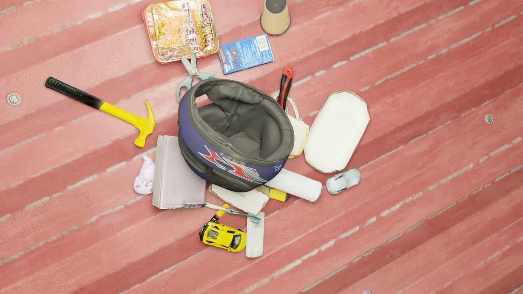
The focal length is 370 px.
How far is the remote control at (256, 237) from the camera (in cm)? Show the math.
Edge pixels: (257, 214), (255, 257)
True size across the line of sight: about 13.1 cm
Size in pixels = sqrt((257 - 255)^2 + (257 - 214)^2) = 43 px
Depth = focal length * true size / size in pixels = 370 * 13.1 / 43 = 112.7 cm
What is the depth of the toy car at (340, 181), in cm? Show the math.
Edge pixels: (326, 188), (360, 174)
True size across the line of sight: about 11.6 cm
Size in pixels = sqrt((360 - 326)^2 + (188 - 174)^2) = 37 px
Depth = focal length * true size / size in pixels = 370 * 11.6 / 37 = 116.0 cm
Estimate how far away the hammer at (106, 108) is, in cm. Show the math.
Edge pixels: (48, 77), (145, 139)
True size across the line of sight: about 31.8 cm
Size in pixels = sqrt((145 - 48)^2 + (139 - 77)^2) = 115 px
Depth = focal length * true size / size in pixels = 370 * 31.8 / 115 = 102.3 cm
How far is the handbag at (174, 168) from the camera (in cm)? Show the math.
Edge pixels: (176, 136), (176, 208)
True size across the line of sight: about 20.2 cm
Size in pixels = 208 - 136 = 72 px
Depth = focal length * true size / size in pixels = 370 * 20.2 / 72 = 103.8 cm
